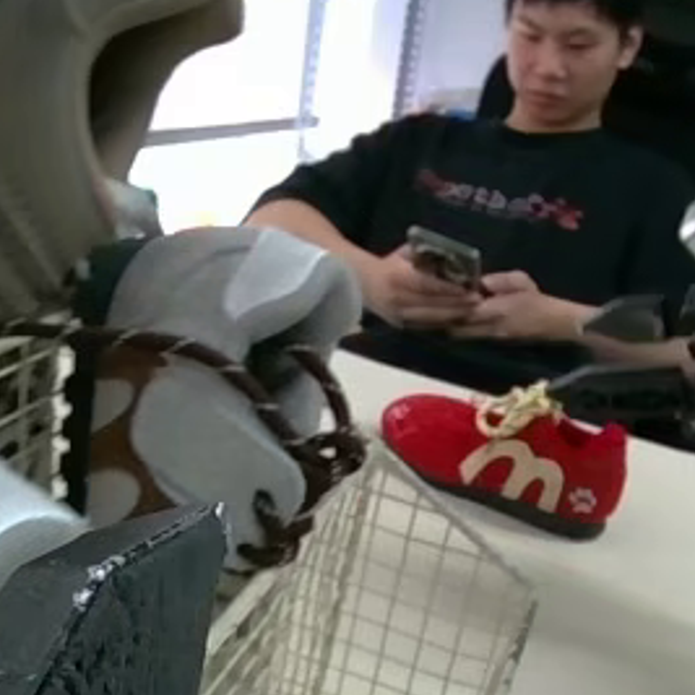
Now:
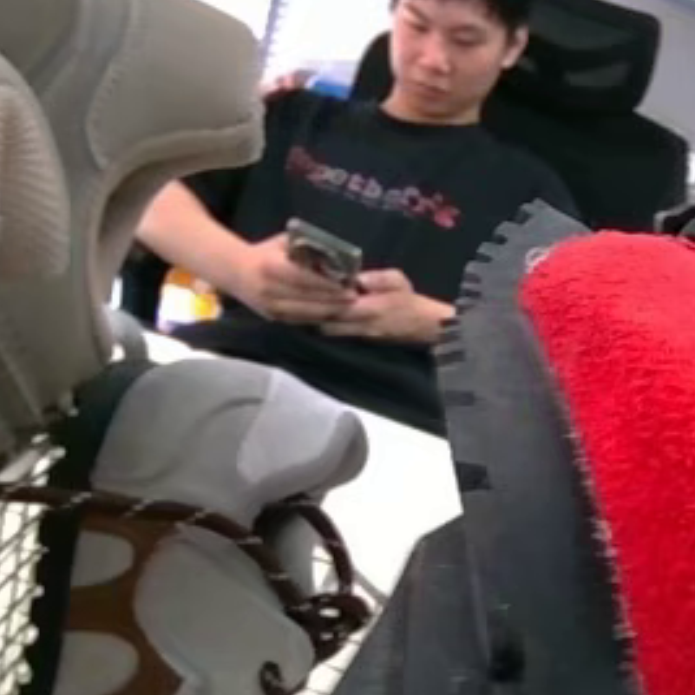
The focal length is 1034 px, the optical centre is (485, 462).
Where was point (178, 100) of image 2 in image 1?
out of view
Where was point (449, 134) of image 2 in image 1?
[571, 140]
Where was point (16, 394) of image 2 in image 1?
[27, 253]
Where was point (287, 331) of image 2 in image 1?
[416, 337]
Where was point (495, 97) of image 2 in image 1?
[616, 99]
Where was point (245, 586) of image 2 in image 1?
[233, 415]
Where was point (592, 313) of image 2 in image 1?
moved
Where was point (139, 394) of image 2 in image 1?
[142, 255]
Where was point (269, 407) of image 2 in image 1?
[255, 253]
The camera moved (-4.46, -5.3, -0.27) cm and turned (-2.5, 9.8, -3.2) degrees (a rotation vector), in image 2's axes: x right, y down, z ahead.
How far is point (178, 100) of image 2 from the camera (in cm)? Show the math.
Match in image 1: out of view, so can't triangulate
Estimated depth ≈ 21.6 cm
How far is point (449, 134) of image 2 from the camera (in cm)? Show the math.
Match in image 1: (571, 140)
Lens distortion: small
Corrected for the turn = (571, 140) rotated by (2.5, -9.8, 3.2) degrees = (413, 91)
Disparity in y = 91 - 134 = -43 px
Pixels from centre = 91 - 462 = -371 px
Depth = (focal length * move down - pixels from centre * move ahead) / disparity = (1034 * (-5.3) - (-371) * (-0.27)) / (-43) = (-5480.2 - 100.17) / (-43) = -5580.37 / (-43) = 129.8 cm
